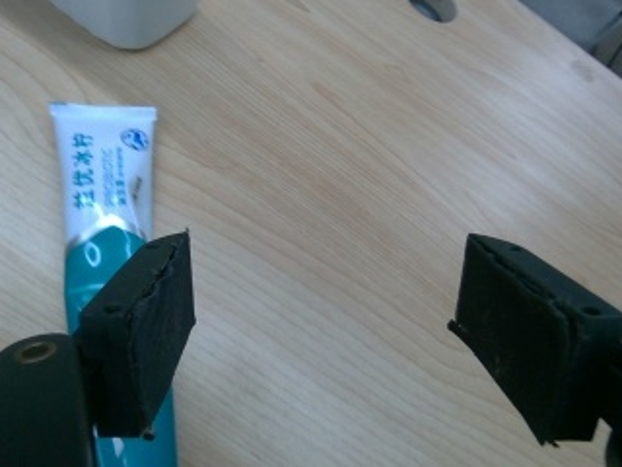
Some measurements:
How far does pixel (403, 76) lie from the point of view of this shot?
[1] 13.3 cm
[2] 19.8 cm
[3] 29.5 cm
=> 3
closest to cam between the white plastic bin located at (125, 20) and the tube located at (103, 166)?
[1] the tube
[2] the white plastic bin
=> 1
How far from the camera would you say pixel (160, 292) is?
[1] 7.8 cm
[2] 50.3 cm
[3] 14.6 cm
[4] 27.1 cm
=> 1
